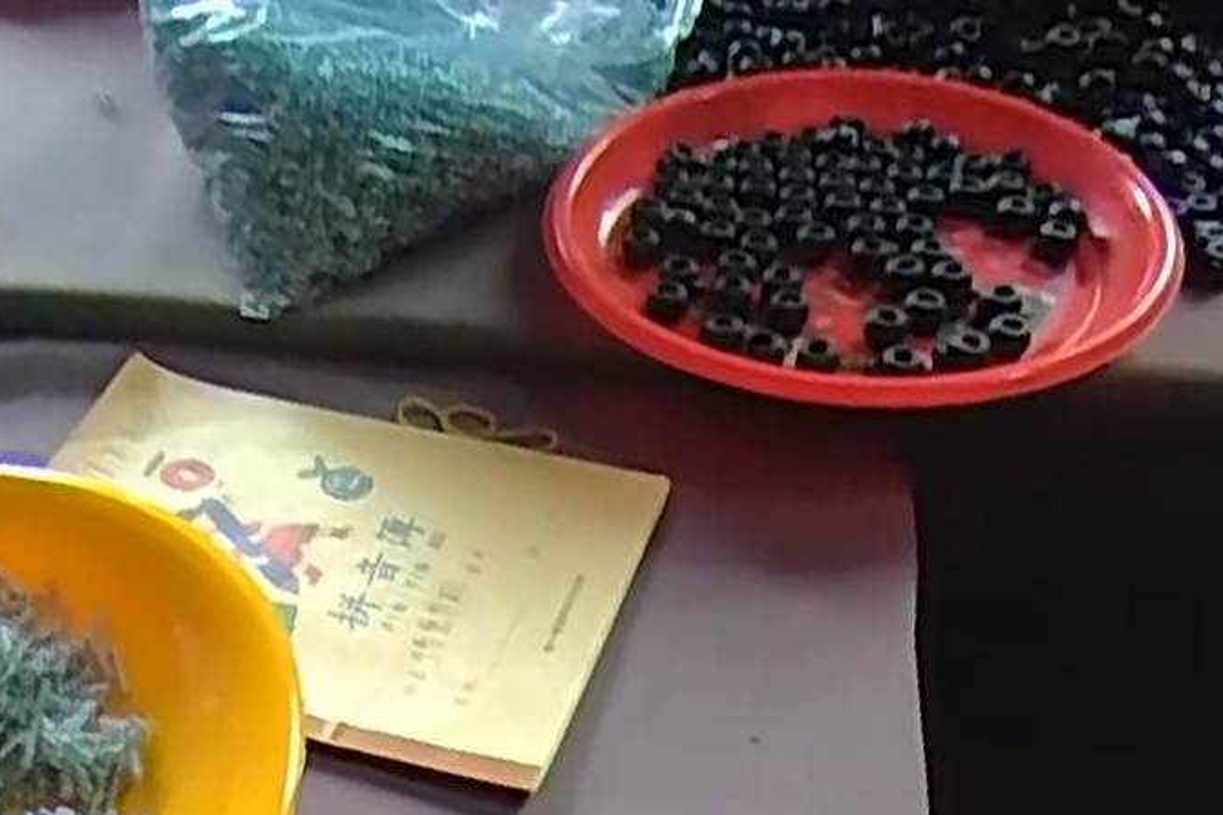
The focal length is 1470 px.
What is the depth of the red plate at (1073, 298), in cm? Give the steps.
Edges: (545, 241), (1184, 241)
Actual span ≈ 24.3 cm
Span in the image = 1184 - 545 = 639 px
Depth = focal length · actual span / span in the image = 1470 · 24.3 / 639 = 55.9 cm
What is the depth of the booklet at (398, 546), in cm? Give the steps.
Edges: (50, 460), (629, 593)
Actual span ≈ 19.5 cm
Span in the image = √((629 - 50)² + (593 - 460)²) = 594 px
Depth = focal length · actual span / span in the image = 1470 · 19.5 / 594 = 48.3 cm
